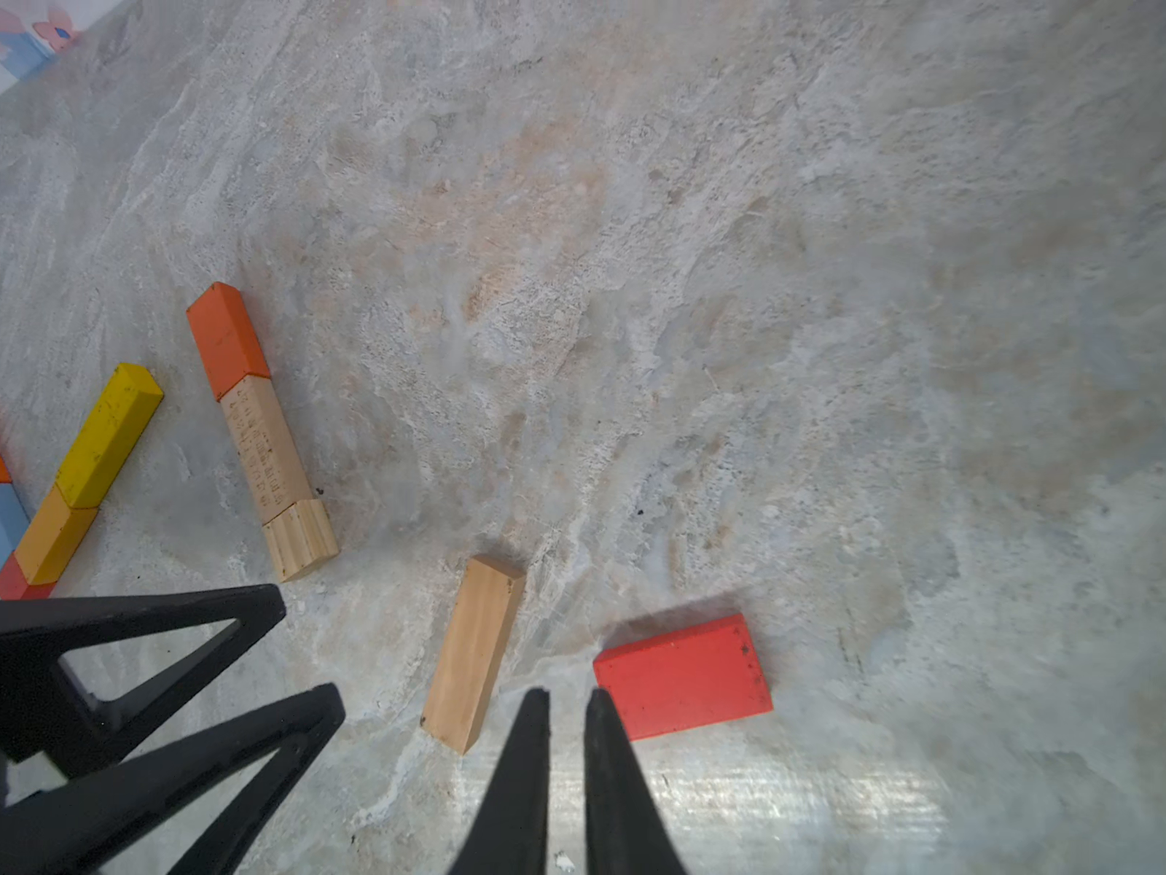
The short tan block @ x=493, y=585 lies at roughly 21.5cm from the camera.
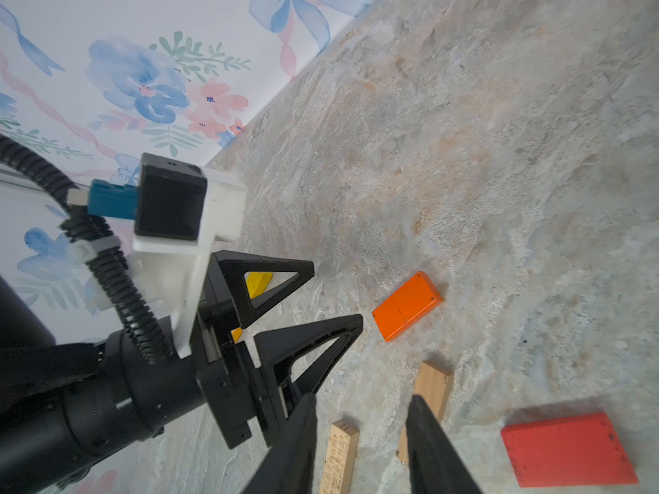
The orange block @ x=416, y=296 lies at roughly 24.1cm from the camera.
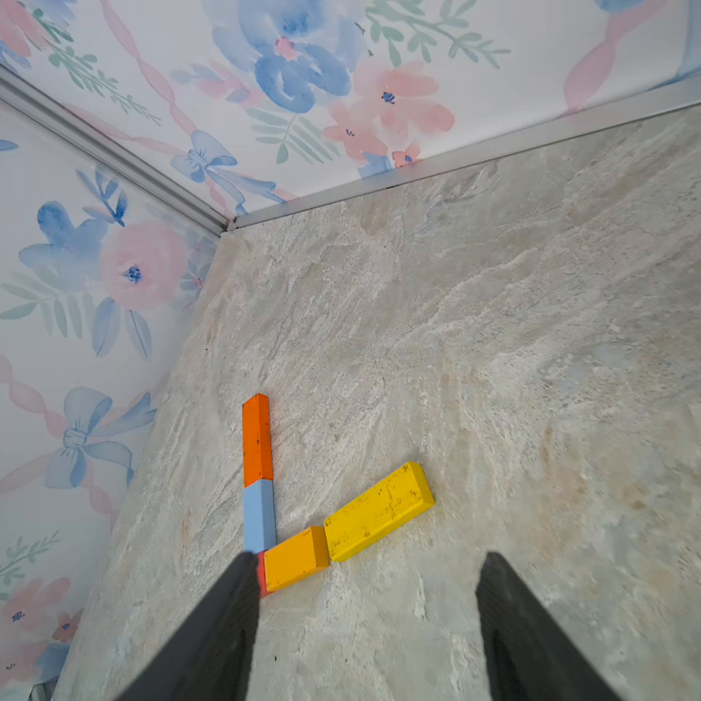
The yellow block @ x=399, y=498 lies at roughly 27.4cm from the camera.
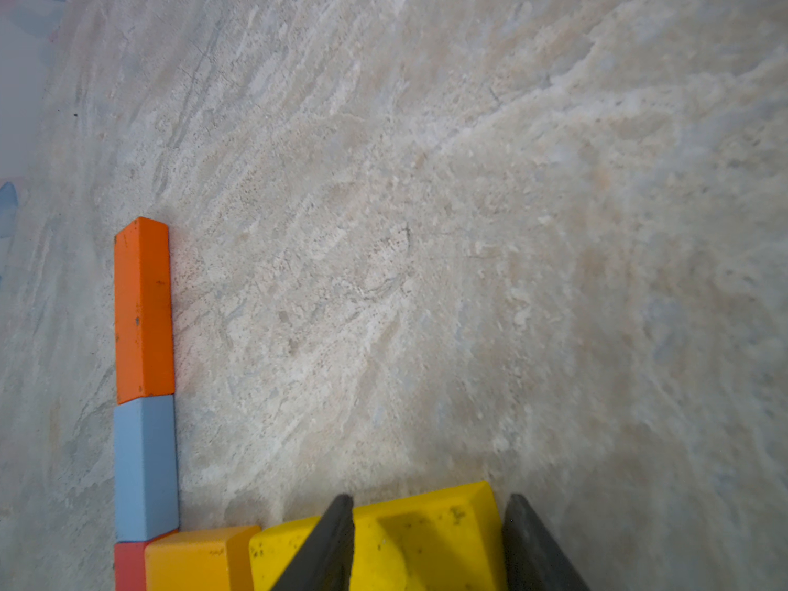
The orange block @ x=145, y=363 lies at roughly 17.1cm from the camera.
